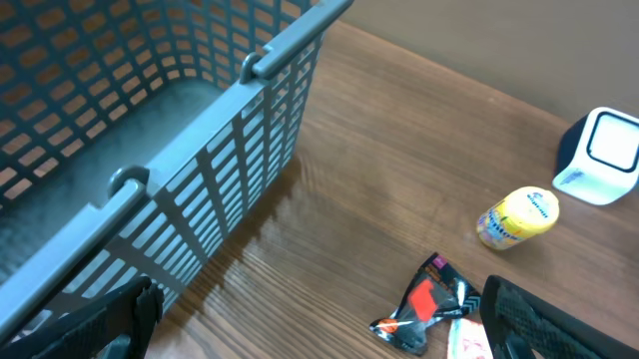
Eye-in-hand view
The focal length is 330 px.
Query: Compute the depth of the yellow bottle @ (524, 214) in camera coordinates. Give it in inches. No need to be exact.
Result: Around 15 in.
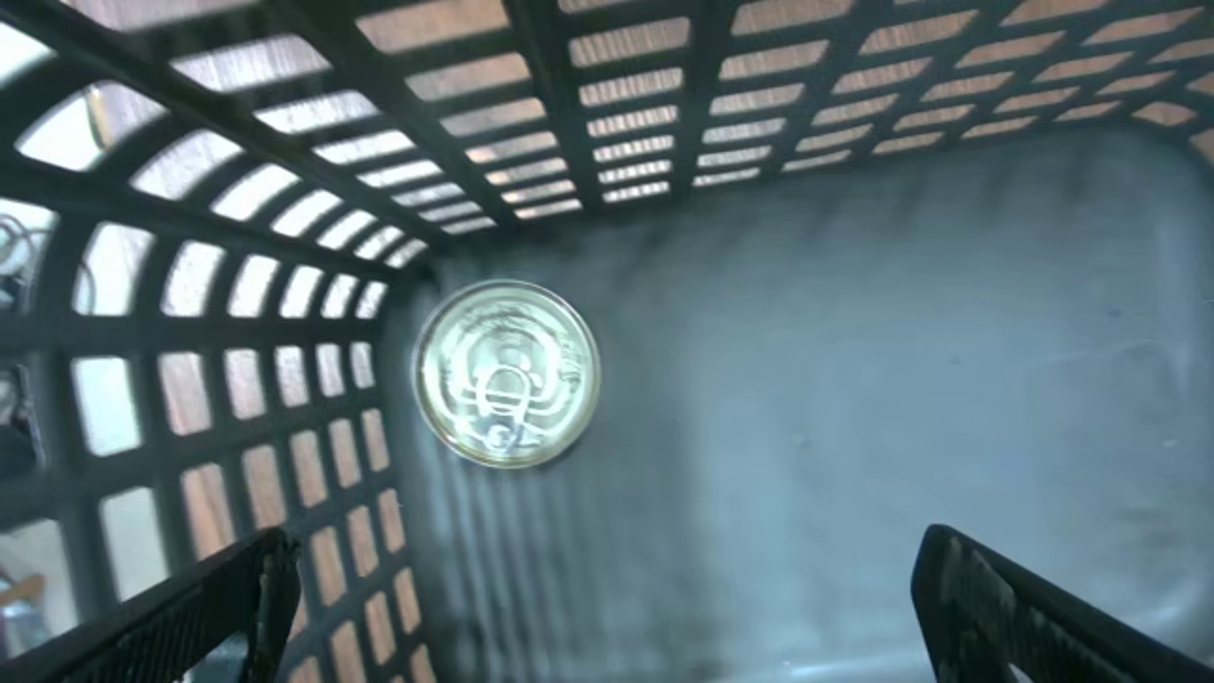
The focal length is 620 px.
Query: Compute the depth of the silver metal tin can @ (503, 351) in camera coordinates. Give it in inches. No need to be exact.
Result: Around 10 in.
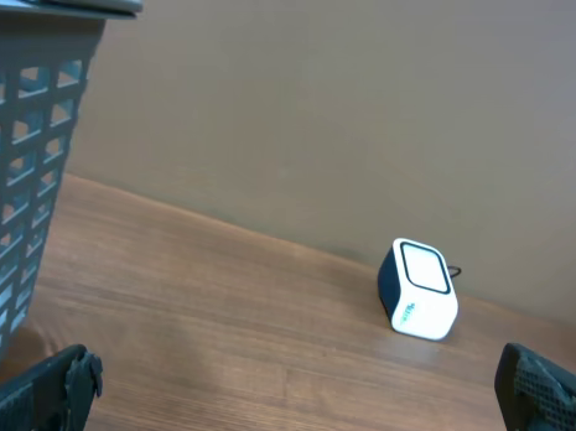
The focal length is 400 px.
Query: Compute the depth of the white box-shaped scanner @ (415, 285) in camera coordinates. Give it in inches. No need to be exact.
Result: Around 21 in.
